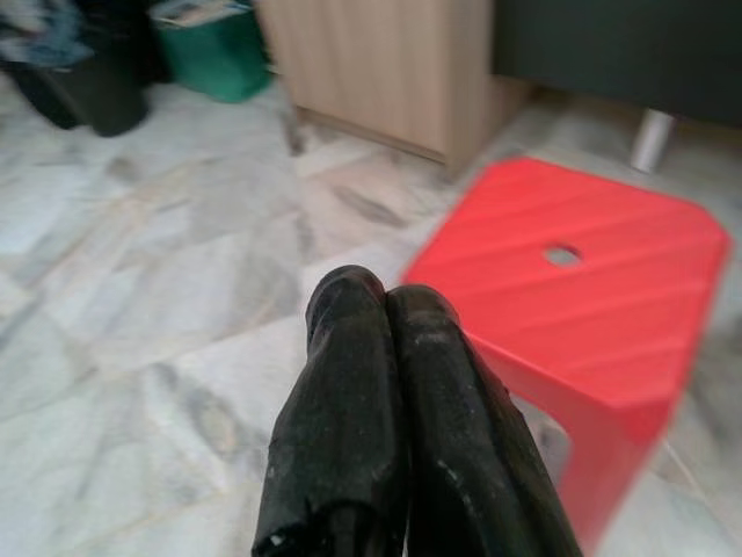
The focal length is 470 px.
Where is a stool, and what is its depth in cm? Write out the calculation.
Pixel: (591, 302)
Endpoints: (427, 243), (677, 399)
Size in the image = √((677 - 427)² + (399 - 243)²) = 295 px
Actual size ≈ 26.6 cm
Depth = focal length × actual size / size in the image = 470 × 26.6 / 295 = 42.4 cm
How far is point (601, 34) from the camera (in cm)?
89.3
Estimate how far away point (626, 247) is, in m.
0.468
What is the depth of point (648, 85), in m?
0.906
